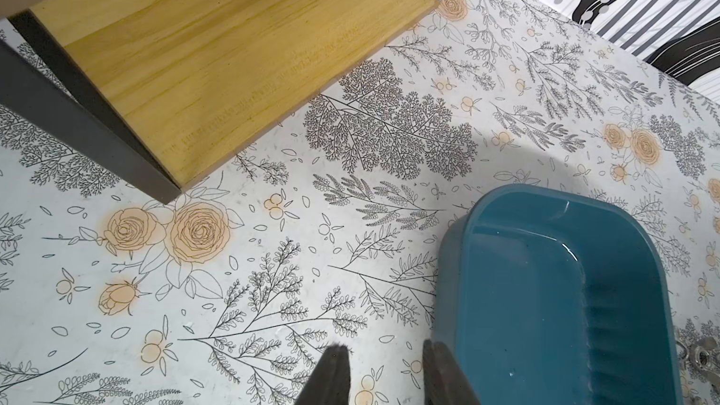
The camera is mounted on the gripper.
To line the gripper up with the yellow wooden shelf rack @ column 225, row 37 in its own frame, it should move 11.9 cm to the left and 6.6 cm up.
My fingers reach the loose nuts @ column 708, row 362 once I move 30.5 cm to the right, 19.1 cm down and 12.9 cm forward.
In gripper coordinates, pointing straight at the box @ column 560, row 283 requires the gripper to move down.
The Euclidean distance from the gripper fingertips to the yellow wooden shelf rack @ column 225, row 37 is 24.4 cm.
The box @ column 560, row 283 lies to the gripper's right.
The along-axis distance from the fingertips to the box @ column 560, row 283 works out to 14.4 cm.
